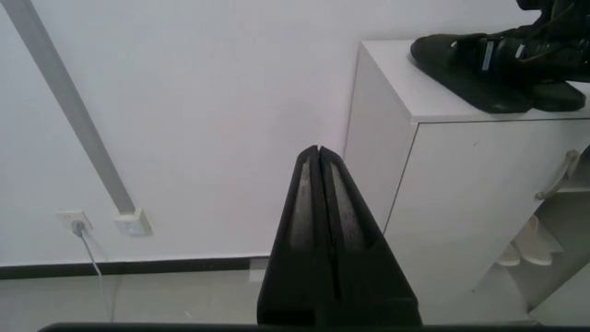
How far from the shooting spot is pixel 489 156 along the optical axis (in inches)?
13.80

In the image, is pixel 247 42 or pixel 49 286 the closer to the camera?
pixel 247 42

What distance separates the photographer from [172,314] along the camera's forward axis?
2.857 ft

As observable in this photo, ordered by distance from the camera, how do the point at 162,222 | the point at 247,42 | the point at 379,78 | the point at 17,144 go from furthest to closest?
the point at 162,222 > the point at 17,144 > the point at 247,42 > the point at 379,78

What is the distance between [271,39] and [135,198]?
0.51 metres

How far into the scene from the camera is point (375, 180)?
0.47 metres

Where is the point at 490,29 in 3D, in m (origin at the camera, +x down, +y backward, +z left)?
(-0.241, -0.524, -0.339)

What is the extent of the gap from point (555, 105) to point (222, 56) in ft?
1.53

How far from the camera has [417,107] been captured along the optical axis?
1.087 feet

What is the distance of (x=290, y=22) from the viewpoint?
1.633 ft

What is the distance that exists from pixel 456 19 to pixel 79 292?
3.870 ft

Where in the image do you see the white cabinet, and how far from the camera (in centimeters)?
(462,184), 37.8 centimeters

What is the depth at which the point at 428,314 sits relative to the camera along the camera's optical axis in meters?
0.68

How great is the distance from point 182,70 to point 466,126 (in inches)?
17.89

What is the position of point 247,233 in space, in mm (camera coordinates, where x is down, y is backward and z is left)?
(184, -863, 134)

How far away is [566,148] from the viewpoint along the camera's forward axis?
0.36 m

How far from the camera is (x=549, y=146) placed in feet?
1.15

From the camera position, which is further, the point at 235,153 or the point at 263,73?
the point at 235,153
